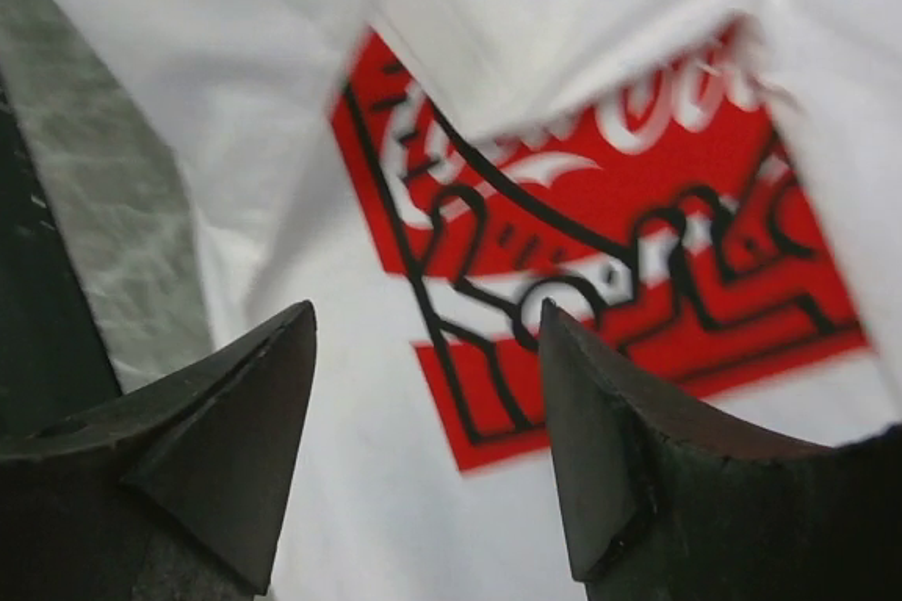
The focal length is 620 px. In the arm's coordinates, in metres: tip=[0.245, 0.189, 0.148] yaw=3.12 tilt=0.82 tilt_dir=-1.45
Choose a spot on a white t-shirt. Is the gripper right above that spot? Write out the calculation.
White t-shirt: pixel (609, 33)
Where the gripper would land: (482, 263)
Gap right in the image ≈ 0.055 m
Gap up in the image ≈ 0.100 m
Image right, in the arm's axes = (cos(yaw), sin(yaw)) = (cos(3.12), sin(3.12)) = (-1.000, 0.022)
Image up, in the arm's axes = (-sin(yaw), cos(yaw)) = (-0.022, -1.000)
Move = gap right × image right + gap up × image up = 0.055 × (-1.000, 0.022) + 0.100 × (-0.022, -1.000) = (-0.057, -0.099) m
Goal = tip + move = (0.245, 0.189) + (-0.057, -0.099) = (0.188, 0.090) m
Distance to move = √((-0.057)² + (-0.099)²) = 0.114 m
Lined up (within 0.02 m)? 0.114 ≥ 0.02, so no
